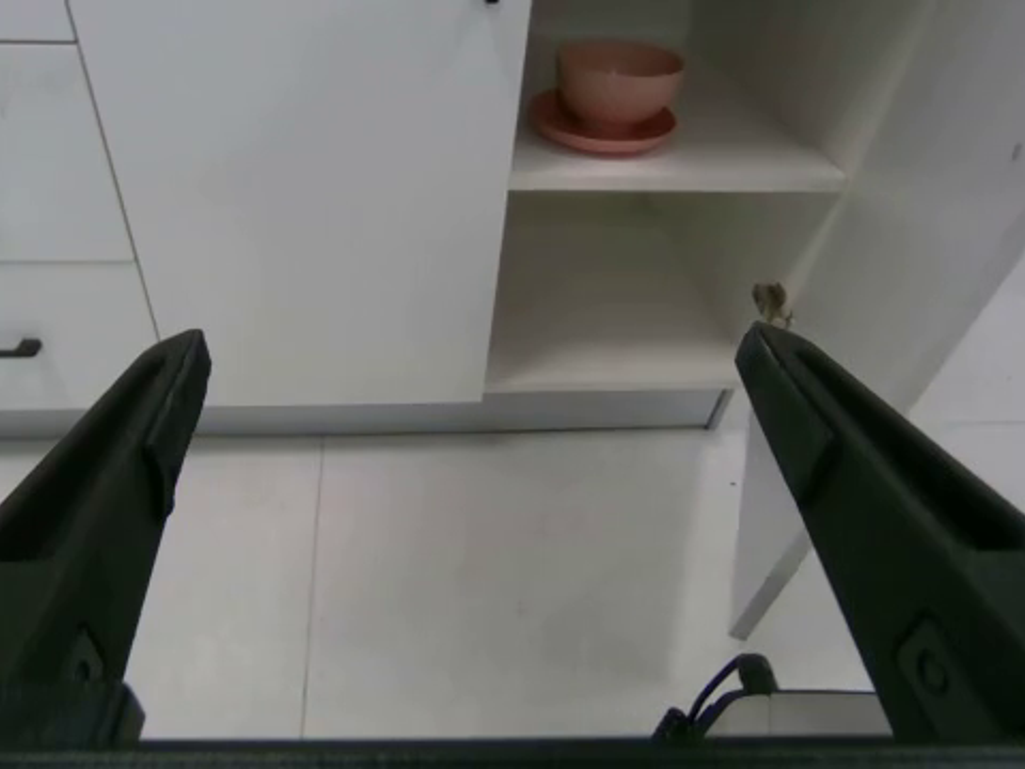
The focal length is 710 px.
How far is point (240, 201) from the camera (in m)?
0.713
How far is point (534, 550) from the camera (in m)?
0.867
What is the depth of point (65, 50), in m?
0.614
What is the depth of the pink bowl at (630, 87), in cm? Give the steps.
True span ≈ 12.8 cm
Endpoints: (560, 87), (677, 87)
Apparent span = 677 - 560 = 117 px
Distance from the camera = focal length × true span / apparent span = 710 × 12.8 / 117 = 77.7 cm
